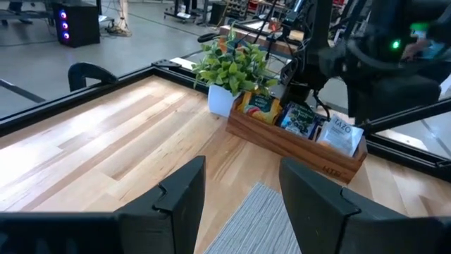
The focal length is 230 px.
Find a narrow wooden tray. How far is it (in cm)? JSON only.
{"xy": [325, 159], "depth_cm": 40.2}
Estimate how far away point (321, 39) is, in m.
0.449
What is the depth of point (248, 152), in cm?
41.4
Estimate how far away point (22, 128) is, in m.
0.342
